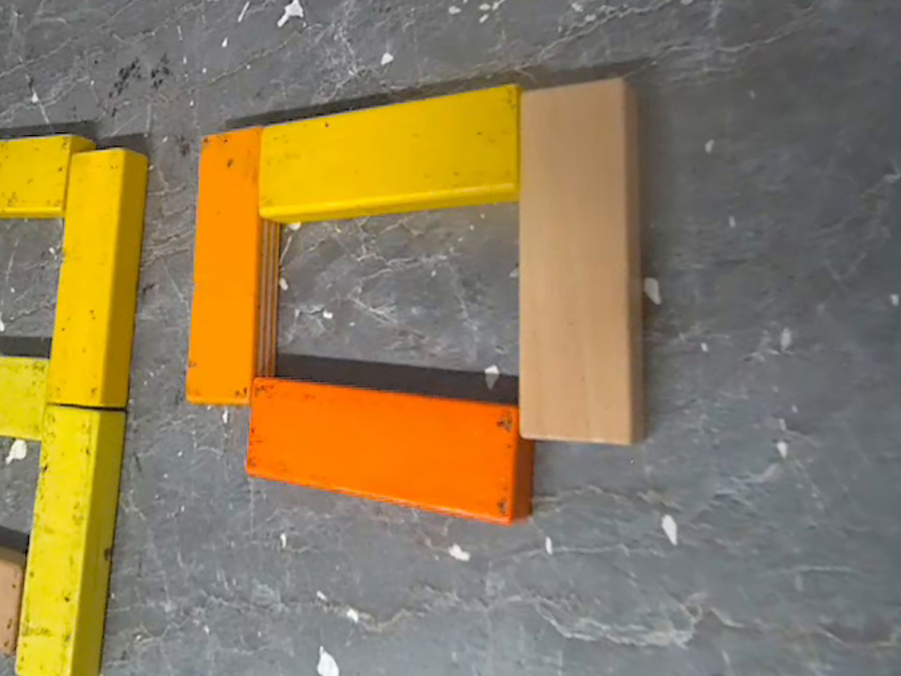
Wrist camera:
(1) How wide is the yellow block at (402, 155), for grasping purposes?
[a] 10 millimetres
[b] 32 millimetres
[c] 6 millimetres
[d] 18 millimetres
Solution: [b] 32 millimetres
